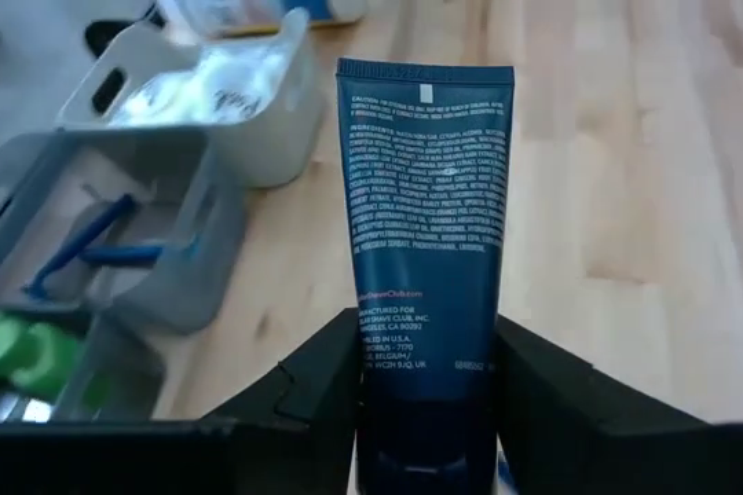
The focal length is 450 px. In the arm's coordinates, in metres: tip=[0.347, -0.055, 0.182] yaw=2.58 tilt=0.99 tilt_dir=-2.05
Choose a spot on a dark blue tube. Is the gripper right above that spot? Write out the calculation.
Dark blue tube: pixel (425, 206)
Going straight down, the gripper lands at: (422, 329)
Error right in the image ≈ 0.003 m
Error up in the image ≈ 0.012 m
Image right, in the arm's axes = (cos(yaw), sin(yaw)) = (cos(2.58), sin(2.58)) = (-0.846, 0.533)
Image up, in the arm's axes = (-sin(yaw), cos(yaw)) = (-0.533, -0.846)
Move = error right × image right + error up × image up = 0.003 × (-0.846, 0.533) + 0.012 × (-0.533, -0.846) = (-0.009, -0.009) m
Target = tip + move = (0.347, -0.055) + (-0.009, -0.009) = (0.338, -0.064) m
Length of the move = √((-0.009)² + (-0.009)²) = 0.013 m
Lined up (within 0.02 m)? 0.013 < 0.02, so yes
